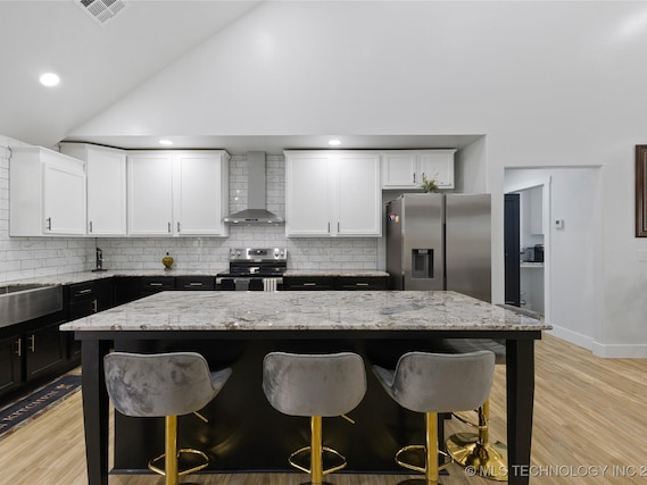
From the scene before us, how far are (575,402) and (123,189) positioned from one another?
210 inches

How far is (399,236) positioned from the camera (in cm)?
424

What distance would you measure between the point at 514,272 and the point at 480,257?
3.43m

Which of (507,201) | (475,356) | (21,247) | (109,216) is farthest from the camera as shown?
(507,201)

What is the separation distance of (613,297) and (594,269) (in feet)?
1.15

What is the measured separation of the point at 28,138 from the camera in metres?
3.88

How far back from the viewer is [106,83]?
12.6 ft

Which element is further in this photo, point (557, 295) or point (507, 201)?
point (507, 201)

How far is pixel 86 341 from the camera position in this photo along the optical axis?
1729 millimetres

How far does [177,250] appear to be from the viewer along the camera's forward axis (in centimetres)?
512

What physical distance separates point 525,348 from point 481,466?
2.99ft

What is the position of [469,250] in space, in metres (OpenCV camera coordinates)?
(1.60, 0.09, 4.13)

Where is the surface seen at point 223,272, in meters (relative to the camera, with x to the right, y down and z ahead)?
(-1.32, 0.39, 4.76)

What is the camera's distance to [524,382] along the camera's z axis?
183 centimetres

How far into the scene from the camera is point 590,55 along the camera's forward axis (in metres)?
4.32

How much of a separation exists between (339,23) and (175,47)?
6.12 feet

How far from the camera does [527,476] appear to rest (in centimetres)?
183

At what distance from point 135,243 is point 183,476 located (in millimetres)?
3776

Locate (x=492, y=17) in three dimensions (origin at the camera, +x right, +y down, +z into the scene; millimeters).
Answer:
(1927, -2573, 4280)

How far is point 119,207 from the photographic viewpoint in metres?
4.63

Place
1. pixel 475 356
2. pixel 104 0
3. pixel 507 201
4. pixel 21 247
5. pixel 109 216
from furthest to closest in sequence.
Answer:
pixel 507 201, pixel 109 216, pixel 21 247, pixel 104 0, pixel 475 356

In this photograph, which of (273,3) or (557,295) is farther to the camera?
(557,295)

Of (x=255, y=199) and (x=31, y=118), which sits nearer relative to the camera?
(x=31, y=118)
